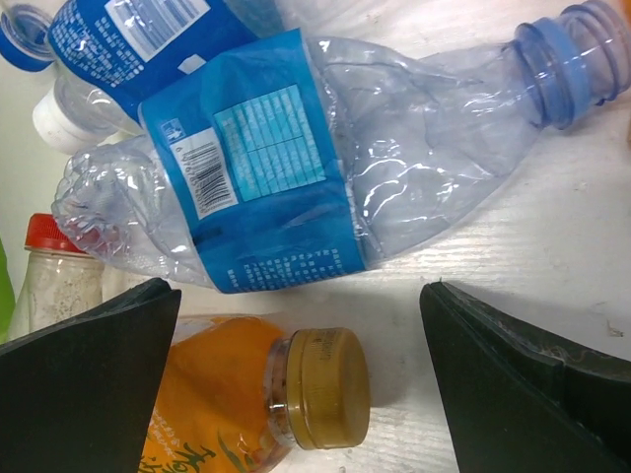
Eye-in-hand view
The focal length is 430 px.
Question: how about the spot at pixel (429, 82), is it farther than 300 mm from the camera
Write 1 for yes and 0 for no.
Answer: 0

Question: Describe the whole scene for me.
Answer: Several plastic bottles lie close together on a pale, scuffed surface, seen from above. A crumpled clear one with a blue label stretches across the upper part, and an orange one with a gold-colored cap lies below it. Two dark gripper fingers reach in from the lower corners.

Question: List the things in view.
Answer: There are clear bottles with blue labels, an orange bottle with a gold-colored cap, a container with a red cap, and two dark gripper fingers on a pale surface.

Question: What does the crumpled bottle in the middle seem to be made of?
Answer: Thin clear plastic

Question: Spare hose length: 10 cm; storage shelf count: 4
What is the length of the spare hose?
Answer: The spare hose is 10 cm long.

